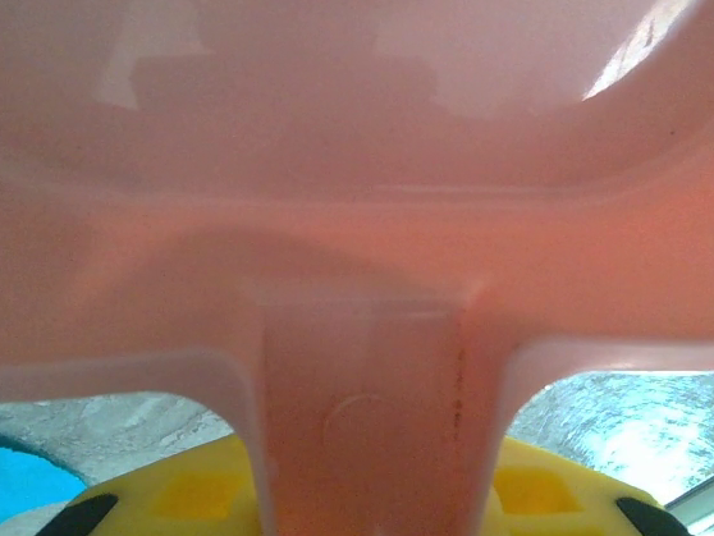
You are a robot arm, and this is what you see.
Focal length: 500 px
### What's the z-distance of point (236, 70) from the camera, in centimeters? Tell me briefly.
Point (236, 70) sits 7.1 centimeters from the camera.

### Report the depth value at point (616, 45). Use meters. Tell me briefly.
Point (616, 45) sits 0.074 meters from the camera.

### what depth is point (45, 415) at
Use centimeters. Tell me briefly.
From where the picture was taken, point (45, 415) is about 11.4 centimeters away.

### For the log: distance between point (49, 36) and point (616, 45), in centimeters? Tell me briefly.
The real-world distance between point (49, 36) and point (616, 45) is approximately 8.1 centimeters.

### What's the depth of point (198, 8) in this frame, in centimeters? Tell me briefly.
The range from the camera to point (198, 8) is 6.7 centimeters.

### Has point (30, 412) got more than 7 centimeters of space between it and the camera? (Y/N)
Y

